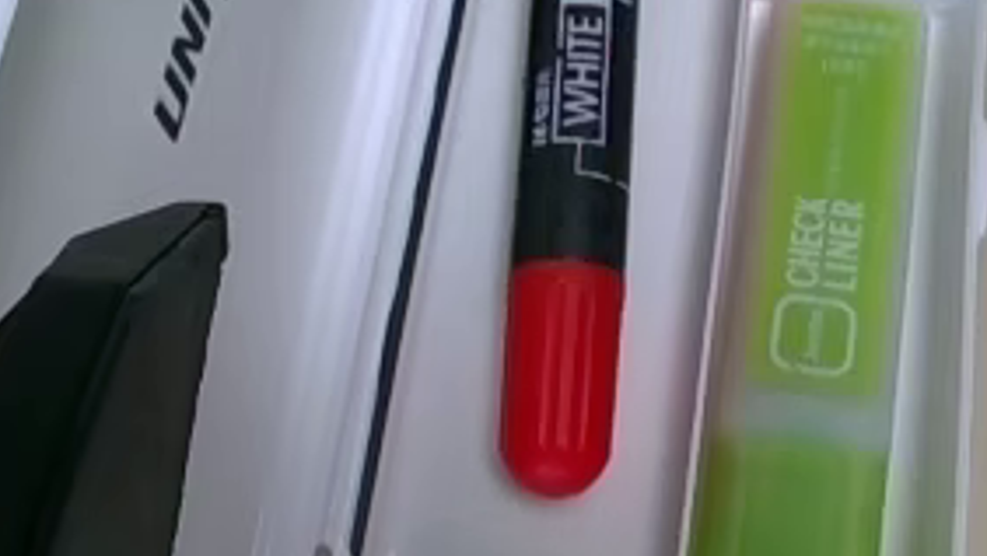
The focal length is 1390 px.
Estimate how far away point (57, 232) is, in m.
0.152
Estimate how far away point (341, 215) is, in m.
0.211
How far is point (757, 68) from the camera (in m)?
0.225
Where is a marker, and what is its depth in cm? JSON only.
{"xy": [572, 201], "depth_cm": 21.0}
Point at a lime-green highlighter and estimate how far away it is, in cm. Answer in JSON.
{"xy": [789, 515], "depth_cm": 19.1}
